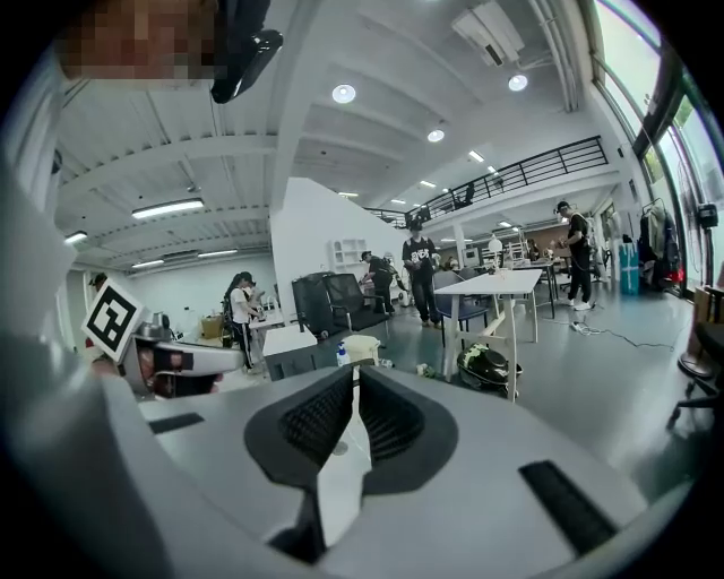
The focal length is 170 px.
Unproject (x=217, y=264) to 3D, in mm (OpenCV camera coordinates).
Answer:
(-4213, -640, 4114)

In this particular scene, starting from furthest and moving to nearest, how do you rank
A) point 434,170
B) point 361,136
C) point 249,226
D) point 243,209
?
point 434,170 → point 361,136 → point 249,226 → point 243,209

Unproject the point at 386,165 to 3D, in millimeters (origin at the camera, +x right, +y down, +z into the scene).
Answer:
(1026, -5041, 6259)

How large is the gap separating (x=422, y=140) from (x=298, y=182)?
15.979 ft

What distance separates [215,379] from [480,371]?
1.363 m

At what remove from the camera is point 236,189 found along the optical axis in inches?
83.66

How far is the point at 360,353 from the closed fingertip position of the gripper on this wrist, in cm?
115.1

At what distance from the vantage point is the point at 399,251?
5.016 metres

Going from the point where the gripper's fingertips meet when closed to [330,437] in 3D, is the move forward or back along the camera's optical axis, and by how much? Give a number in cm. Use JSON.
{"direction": "back", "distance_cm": 3.1}

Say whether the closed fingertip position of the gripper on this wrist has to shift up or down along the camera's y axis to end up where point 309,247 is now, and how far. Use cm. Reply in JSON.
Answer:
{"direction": "up", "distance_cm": 87.6}

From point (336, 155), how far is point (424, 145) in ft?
10.577

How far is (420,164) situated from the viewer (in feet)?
18.118

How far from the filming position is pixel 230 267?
4.294m

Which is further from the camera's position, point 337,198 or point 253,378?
point 337,198

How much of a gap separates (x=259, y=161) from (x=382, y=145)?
5378 mm

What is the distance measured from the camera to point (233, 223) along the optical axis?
3.296 m

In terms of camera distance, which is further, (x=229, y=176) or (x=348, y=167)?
(x=348, y=167)

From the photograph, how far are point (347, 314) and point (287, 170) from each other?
1833mm

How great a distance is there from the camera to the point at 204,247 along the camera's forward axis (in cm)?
368.2

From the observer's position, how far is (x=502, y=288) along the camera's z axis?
76.0 centimetres

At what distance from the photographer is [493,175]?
431.6 centimetres

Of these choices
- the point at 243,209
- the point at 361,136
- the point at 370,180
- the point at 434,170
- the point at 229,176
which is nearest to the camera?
the point at 229,176

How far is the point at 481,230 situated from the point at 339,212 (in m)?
5.001

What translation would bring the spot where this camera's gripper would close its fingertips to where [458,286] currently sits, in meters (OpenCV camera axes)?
(0.694, -0.047, 1.010)

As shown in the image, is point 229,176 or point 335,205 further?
point 335,205

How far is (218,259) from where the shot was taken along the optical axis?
13.544ft

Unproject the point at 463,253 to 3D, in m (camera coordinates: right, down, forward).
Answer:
(2.365, -0.748, 3.611)
